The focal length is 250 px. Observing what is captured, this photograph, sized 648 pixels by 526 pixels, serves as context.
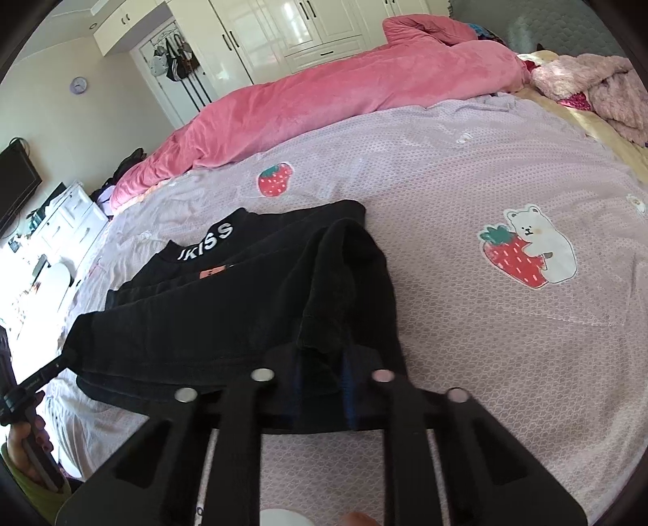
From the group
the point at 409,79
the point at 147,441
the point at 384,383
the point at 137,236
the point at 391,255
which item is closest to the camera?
the point at 147,441

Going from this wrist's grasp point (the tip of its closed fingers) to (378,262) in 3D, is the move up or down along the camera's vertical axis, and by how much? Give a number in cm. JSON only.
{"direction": "up", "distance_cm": 3.9}

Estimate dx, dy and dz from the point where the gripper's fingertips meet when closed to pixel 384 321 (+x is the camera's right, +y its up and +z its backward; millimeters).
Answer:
(36, 4, -13)

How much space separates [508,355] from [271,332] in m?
0.146

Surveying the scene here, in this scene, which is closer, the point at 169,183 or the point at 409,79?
the point at 409,79

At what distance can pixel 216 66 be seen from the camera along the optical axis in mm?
1710

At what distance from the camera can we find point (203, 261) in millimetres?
274

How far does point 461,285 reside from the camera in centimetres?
15.5

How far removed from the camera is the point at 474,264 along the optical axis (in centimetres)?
16.2

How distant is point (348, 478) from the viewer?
0.099 metres

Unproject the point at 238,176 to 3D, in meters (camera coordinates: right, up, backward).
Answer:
(-0.145, 0.158, -0.398)

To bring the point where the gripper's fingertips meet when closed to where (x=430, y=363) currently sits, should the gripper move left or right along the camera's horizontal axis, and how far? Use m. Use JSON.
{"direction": "right", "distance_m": 0.063}

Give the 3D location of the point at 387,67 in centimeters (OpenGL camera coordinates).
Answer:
(11.5, 34.6, -31.9)

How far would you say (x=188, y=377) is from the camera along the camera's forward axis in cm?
15.4

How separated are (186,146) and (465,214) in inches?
26.72

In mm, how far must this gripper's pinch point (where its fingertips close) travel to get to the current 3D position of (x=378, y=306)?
39

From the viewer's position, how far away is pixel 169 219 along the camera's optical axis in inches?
16.15

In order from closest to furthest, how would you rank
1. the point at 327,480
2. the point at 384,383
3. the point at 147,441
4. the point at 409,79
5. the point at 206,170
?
the point at 147,441
the point at 384,383
the point at 327,480
the point at 409,79
the point at 206,170

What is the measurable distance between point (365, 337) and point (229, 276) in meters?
0.111

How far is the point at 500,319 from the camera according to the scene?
0.418 ft

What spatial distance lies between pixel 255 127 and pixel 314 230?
308 millimetres

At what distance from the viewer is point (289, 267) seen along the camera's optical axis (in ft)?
0.539

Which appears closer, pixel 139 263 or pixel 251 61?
pixel 139 263

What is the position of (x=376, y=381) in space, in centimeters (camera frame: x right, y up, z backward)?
(1.8, -3.7, -7.3)

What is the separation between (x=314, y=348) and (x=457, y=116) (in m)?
0.416

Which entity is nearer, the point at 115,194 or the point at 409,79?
the point at 409,79

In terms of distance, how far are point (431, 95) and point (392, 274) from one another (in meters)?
0.370
